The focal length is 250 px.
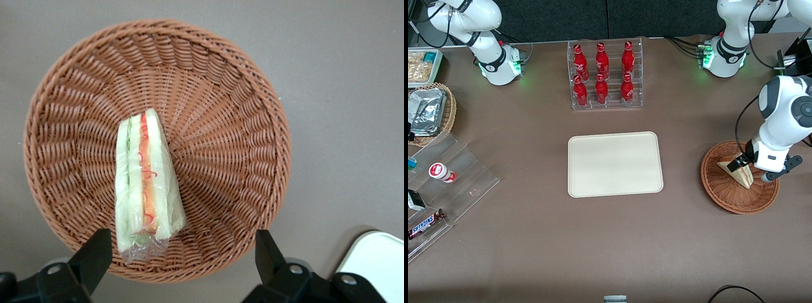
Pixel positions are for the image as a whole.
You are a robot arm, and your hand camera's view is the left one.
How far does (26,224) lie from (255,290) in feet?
1.21

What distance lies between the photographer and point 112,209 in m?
0.32

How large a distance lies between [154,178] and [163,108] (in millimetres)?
103

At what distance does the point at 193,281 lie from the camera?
13.85 inches

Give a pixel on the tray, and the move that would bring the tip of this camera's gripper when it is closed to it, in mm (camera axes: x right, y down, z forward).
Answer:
[378, 259], offset (259, 94, 179)

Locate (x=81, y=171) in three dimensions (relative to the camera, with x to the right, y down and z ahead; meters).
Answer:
(-0.157, 0.021, 0.315)

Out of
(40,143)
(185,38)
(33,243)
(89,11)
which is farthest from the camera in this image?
(33,243)

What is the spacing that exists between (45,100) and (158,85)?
12.3 cm

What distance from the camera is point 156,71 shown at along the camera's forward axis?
0.29 m

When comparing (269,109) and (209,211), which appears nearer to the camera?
(269,109)

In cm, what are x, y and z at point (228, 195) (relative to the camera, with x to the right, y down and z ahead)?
(3.2, 5.2, 31.7)

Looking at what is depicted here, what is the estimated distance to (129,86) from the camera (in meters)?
0.30

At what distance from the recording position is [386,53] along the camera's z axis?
304mm

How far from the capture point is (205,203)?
0.32 metres

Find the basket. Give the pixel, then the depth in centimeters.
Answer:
(240, 125), 30.6 centimeters

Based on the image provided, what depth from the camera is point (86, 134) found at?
0.31m

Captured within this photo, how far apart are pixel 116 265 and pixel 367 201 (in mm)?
338

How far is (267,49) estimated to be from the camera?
11.91 inches

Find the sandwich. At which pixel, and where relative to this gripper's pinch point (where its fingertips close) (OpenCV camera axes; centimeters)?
(146, 183), offset (-4.2, -2.6, 6.6)

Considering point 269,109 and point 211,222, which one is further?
point 211,222
